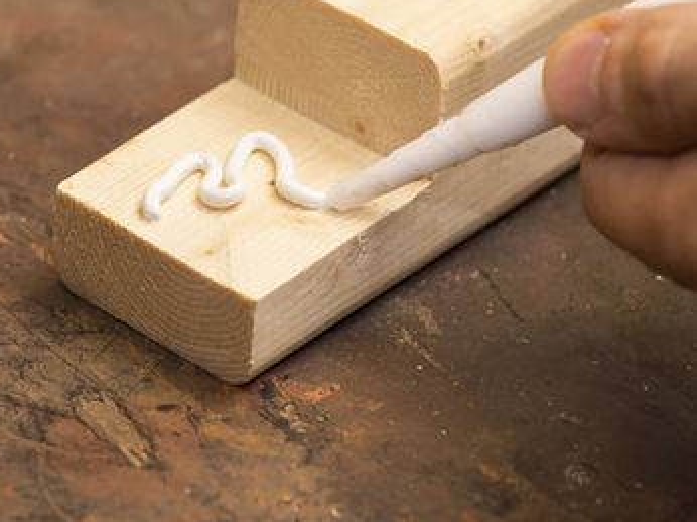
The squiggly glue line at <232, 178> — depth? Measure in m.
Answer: It's 0.514 meters away.
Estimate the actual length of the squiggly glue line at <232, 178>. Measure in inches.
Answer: About 1.2 inches, I think.
